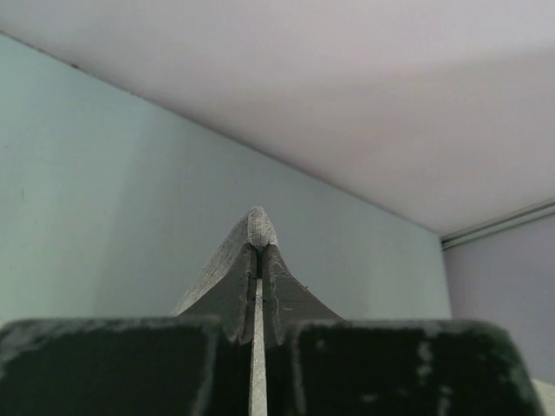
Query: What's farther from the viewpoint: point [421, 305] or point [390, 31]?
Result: point [421, 305]
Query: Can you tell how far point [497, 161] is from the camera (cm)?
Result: 72.2 cm
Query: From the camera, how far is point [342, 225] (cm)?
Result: 79.7 cm
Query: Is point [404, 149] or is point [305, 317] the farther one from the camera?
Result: point [404, 149]
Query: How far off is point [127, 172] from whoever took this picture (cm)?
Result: 57.0 cm
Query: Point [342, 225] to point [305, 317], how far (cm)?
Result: 73.1 cm
